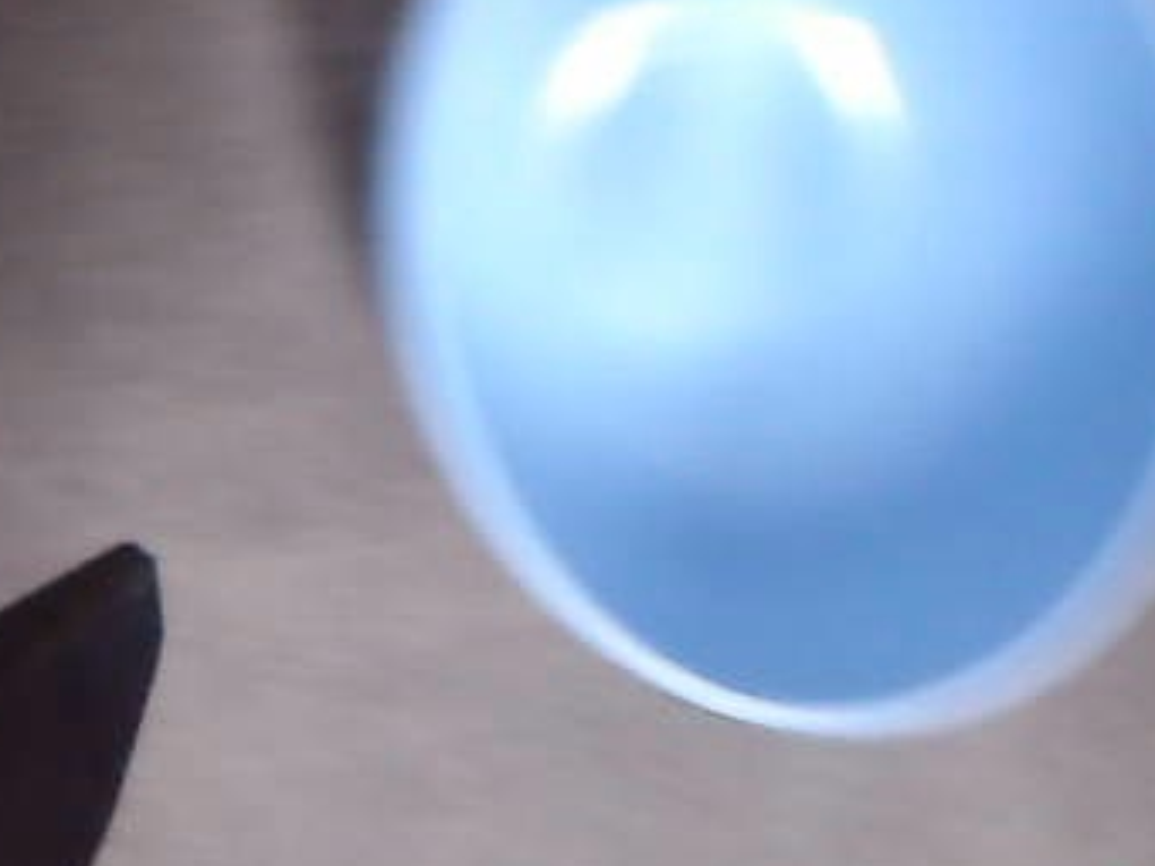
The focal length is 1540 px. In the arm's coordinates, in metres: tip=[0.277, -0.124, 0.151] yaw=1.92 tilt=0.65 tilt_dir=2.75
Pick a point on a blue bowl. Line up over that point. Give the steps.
Blue bowl: pixel (820, 205)
Where the gripper would land: (362, 479)
Offset right in the picture ≈ 0.075 m
Offset up in the picture ≈ 0.044 m
Picture right, in the arm's axes = (cos(yaw), sin(yaw)) = (cos(1.92), sin(1.92)) = (-0.342, 0.940)
Picture up, in the arm's axes = (-sin(yaw), cos(yaw)) = (-0.940, -0.342)
Move = offset right × picture right + offset up × picture up = 0.075 × (-0.342, 0.940) + 0.044 × (-0.940, -0.342) = (-0.067, 0.055) m
New position = tip + move = (0.277, -0.124) + (-0.067, 0.055) = (0.210, -0.069) m
Distance to move = √((-0.067)² + 0.055²) = 0.087 m
Lined up before the move (within 0.02 m)? 0.087 ≥ 0.02, so no
